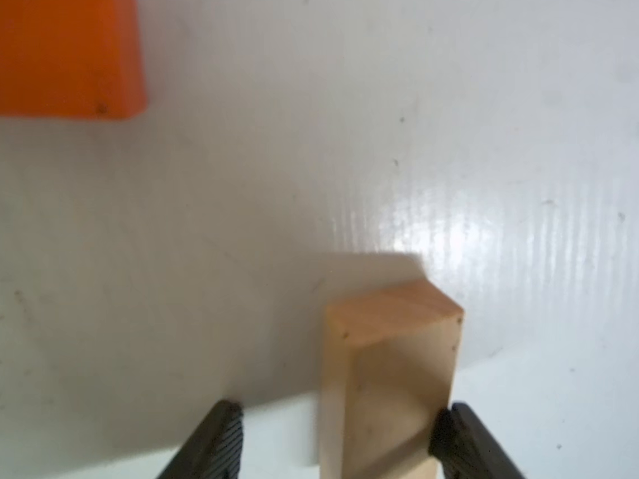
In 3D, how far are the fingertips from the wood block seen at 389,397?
2.0 cm
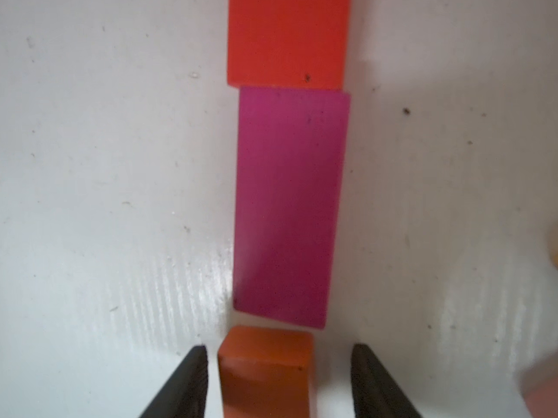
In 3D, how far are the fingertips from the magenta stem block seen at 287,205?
5.0 cm
